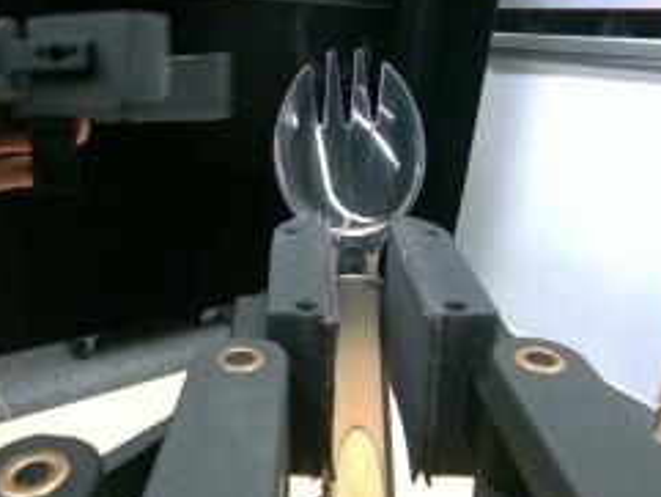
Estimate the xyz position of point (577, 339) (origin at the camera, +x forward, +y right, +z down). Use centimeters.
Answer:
(175.8, 71.1, 26.1)

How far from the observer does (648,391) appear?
63.39 inches

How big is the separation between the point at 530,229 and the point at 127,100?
5.851 feet

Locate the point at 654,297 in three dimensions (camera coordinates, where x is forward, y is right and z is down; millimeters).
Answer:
(1554, 823, 125)

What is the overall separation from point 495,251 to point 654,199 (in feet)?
1.76

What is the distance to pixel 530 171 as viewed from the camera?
178.6 cm

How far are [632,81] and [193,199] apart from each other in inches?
45.84

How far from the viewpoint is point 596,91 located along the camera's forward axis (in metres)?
1.58

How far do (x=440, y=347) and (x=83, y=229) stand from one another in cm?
153.7

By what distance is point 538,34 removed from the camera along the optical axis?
1.66 metres

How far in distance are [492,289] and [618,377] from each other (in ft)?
1.50

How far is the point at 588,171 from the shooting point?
1.64 meters

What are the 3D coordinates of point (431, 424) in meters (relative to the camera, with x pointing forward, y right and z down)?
(0.079, 0.013, 0.023)

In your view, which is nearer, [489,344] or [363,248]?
[489,344]

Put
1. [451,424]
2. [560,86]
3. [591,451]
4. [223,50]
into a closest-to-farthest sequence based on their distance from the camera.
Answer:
[591,451] < [451,424] < [223,50] < [560,86]

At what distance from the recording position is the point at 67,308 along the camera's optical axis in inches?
60.07

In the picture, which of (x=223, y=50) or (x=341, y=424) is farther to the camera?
(x=223, y=50)

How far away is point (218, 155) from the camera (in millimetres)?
1597

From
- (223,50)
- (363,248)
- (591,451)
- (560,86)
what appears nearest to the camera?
(591,451)

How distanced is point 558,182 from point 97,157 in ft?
4.10

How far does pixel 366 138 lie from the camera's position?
108 millimetres

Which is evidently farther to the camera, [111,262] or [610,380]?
[610,380]

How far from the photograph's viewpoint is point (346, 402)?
8.6cm
